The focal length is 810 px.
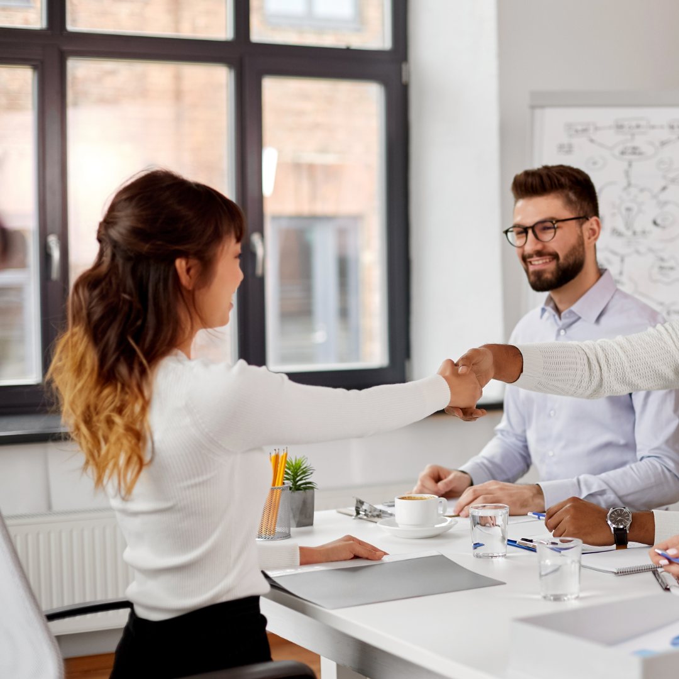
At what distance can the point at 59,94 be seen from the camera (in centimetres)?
315

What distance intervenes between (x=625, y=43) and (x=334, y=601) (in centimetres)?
304

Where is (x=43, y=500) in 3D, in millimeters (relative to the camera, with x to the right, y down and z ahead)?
(-1039, 567, 2861)

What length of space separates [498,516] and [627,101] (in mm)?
2298

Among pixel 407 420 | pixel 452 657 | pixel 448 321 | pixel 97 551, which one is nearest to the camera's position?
pixel 452 657

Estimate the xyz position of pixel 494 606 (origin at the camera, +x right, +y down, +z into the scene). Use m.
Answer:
(0.23, 0.39, 1.20)

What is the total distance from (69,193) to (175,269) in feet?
7.31

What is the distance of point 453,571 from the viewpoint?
4.54 feet

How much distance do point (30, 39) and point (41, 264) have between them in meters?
0.86

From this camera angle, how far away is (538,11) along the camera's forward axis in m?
3.33

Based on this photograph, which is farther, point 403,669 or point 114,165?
point 114,165

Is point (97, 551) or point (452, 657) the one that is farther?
point (97, 551)

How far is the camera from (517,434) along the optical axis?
8.03 ft

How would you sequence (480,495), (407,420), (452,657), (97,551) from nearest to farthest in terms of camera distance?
(452,657) < (407,420) < (480,495) < (97,551)

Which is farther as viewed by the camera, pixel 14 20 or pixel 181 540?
pixel 14 20

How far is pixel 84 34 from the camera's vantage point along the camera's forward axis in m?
3.16

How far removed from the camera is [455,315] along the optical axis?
134 inches

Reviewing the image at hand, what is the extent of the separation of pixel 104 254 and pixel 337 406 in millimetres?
420

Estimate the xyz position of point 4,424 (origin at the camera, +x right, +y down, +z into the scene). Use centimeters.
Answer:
(-123, 31, 298)

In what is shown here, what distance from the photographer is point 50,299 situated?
3145 millimetres

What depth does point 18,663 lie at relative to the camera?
104 cm

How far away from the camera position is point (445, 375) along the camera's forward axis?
1.57 m

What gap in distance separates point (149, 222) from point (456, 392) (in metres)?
0.67
